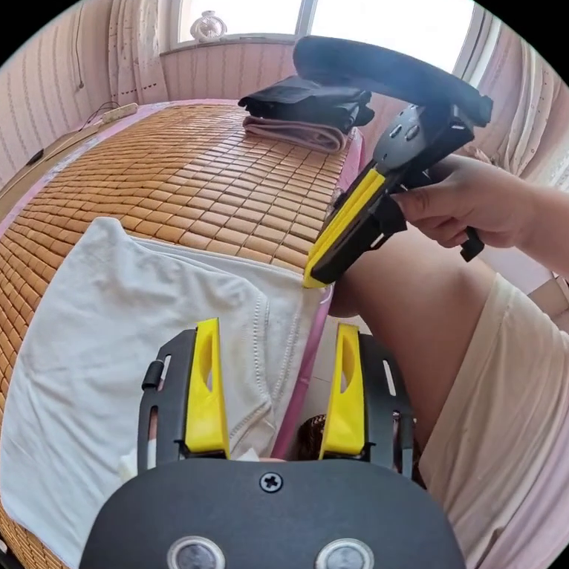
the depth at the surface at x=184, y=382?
Close to 0.072 m.
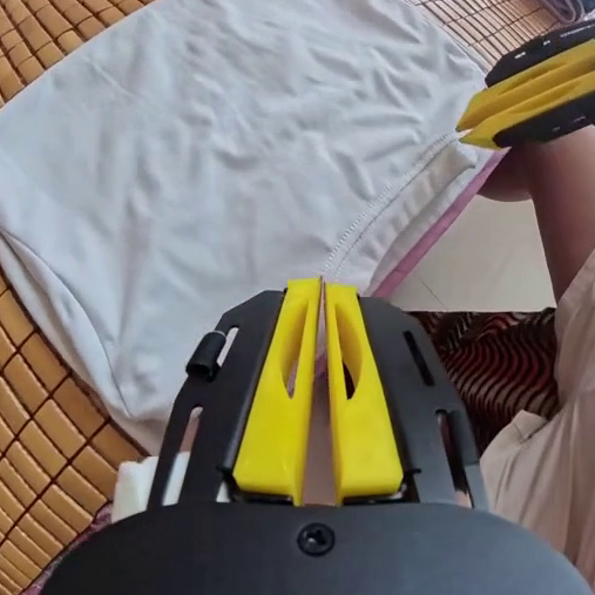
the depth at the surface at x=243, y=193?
Close to 0.222 m.
